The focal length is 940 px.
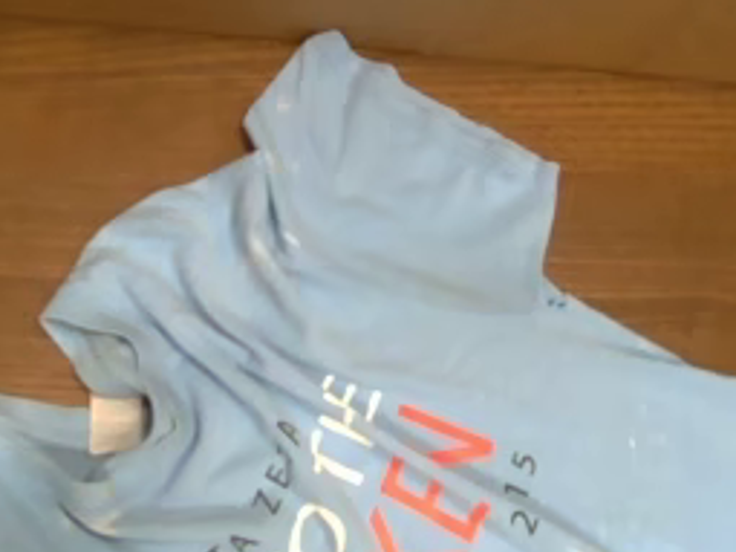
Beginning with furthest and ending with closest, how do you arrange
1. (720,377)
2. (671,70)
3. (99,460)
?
1. (671,70)
2. (720,377)
3. (99,460)

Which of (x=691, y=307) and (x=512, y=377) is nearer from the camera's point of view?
(x=512, y=377)

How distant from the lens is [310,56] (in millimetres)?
572

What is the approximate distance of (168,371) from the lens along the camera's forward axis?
499 mm

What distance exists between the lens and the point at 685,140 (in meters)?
0.635

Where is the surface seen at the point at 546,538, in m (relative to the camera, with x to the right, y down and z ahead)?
(0.095, 0.141, 0.521)

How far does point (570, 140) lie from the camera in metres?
0.613

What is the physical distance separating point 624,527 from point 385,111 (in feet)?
0.912

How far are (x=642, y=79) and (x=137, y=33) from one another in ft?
1.106

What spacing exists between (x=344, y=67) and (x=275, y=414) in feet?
0.724

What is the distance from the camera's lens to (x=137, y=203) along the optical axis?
0.530m

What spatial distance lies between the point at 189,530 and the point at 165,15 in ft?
0.978

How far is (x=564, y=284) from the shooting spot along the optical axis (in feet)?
1.896

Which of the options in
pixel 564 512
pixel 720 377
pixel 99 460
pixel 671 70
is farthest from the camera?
pixel 671 70

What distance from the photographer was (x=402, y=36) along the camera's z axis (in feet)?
1.933

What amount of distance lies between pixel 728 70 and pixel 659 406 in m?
0.240

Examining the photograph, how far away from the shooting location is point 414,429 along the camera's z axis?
0.524 m

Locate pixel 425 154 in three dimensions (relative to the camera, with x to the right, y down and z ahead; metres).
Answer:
(0.034, -0.075, 0.579)

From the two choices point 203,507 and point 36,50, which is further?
point 36,50

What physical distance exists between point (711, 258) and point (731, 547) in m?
0.175

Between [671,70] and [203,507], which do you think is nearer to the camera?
[203,507]

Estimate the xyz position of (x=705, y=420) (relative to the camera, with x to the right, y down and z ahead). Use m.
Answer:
(0.197, 0.084, 0.568)

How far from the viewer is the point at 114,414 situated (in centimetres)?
49.0
